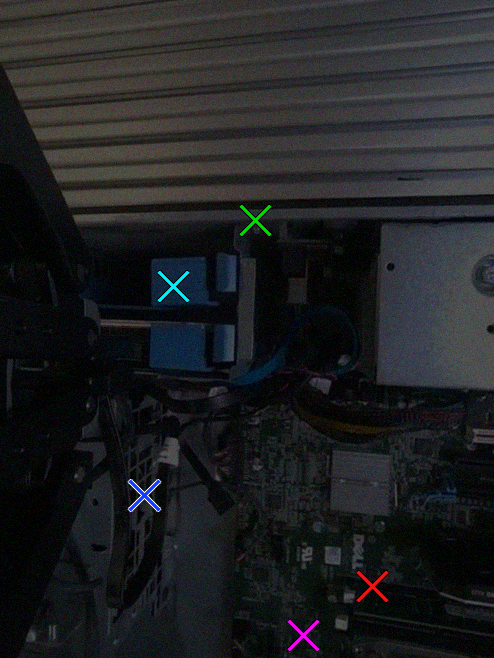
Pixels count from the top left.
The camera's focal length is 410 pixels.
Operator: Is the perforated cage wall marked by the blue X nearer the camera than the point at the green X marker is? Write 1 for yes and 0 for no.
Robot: 0
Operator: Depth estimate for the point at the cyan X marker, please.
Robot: I'd say 183 millimetres.
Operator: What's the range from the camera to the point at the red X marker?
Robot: That's 287 millimetres.
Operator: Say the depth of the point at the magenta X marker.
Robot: The camera is 303 millimetres from the point at the magenta X marker.
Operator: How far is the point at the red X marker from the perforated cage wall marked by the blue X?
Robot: Best guess: 175 millimetres.
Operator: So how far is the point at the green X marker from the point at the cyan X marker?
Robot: My estimate is 47 millimetres.
